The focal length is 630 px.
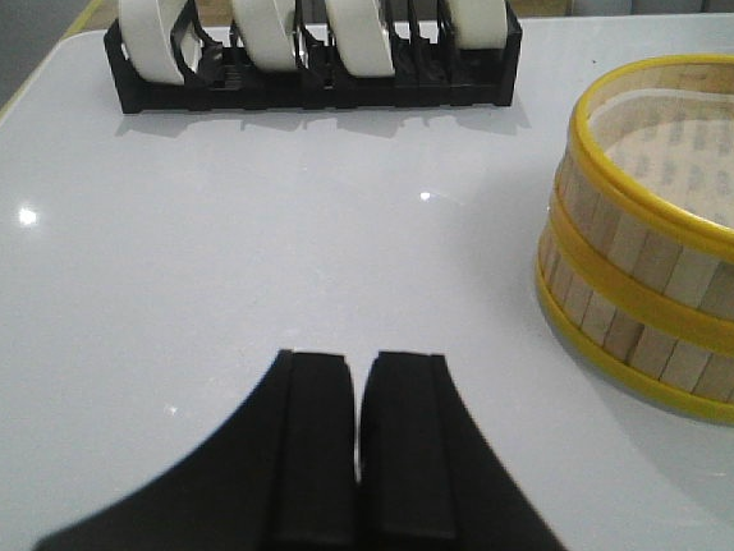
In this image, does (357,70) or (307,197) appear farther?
(357,70)

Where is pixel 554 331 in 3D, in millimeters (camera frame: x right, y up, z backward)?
(126, -38, -426)

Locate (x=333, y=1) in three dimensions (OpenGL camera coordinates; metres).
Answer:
(-0.033, 0.265, -0.601)

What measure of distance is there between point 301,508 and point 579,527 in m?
0.29

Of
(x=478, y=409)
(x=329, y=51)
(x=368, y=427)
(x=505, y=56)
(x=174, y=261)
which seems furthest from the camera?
(x=329, y=51)

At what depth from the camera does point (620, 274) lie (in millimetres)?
354

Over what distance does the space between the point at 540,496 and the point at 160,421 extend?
0.22m

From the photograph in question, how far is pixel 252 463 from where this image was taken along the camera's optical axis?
0.08 m

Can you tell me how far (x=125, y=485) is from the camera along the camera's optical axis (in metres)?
0.35

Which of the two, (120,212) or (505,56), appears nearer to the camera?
(120,212)

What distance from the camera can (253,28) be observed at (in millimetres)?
617

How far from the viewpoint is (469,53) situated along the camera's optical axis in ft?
2.15

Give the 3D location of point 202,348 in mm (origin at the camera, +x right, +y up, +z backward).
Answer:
(-109, -48, -417)

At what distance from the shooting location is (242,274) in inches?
18.51

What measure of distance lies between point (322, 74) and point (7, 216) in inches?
13.04

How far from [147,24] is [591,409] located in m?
0.52

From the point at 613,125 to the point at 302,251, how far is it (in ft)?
0.79

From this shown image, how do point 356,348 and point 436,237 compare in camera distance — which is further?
point 436,237

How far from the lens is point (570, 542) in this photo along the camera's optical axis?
32.5 cm

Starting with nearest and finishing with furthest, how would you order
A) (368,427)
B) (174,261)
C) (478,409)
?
(368,427), (478,409), (174,261)

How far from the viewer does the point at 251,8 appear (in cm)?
60.9

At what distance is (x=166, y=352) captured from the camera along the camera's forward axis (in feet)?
1.36

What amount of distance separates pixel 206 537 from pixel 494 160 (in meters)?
0.55
